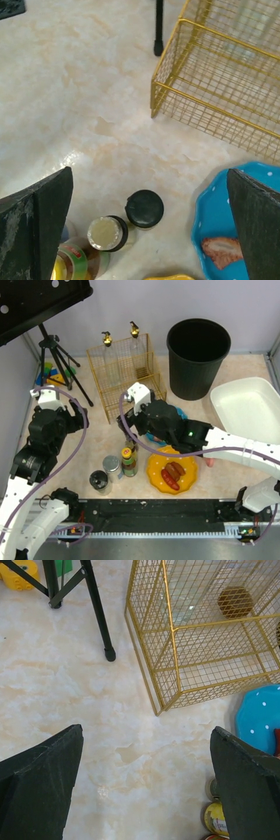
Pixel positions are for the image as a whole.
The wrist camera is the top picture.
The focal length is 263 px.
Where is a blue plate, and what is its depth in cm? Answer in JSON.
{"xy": [217, 210], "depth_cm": 37.3}
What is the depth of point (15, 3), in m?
0.16
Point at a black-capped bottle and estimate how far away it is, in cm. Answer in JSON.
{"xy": [144, 207], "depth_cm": 28.1}
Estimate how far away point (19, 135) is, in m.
0.41
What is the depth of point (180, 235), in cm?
37.0
